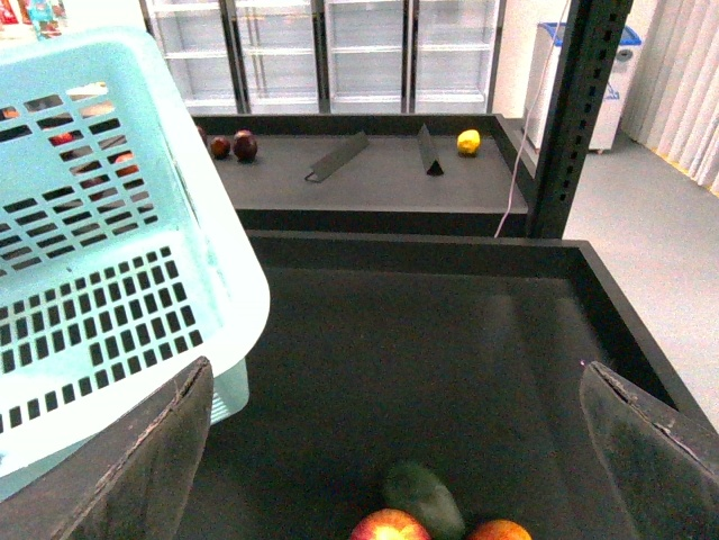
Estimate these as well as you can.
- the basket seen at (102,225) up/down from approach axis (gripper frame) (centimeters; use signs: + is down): +10
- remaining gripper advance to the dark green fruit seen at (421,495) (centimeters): 20
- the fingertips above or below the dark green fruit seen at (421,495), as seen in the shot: above
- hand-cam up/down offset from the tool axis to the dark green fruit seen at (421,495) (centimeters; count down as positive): +35
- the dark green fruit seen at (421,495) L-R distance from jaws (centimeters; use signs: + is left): -5
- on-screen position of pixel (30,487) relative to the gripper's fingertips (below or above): below
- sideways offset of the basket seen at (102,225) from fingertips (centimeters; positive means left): +25
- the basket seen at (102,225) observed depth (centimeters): 41
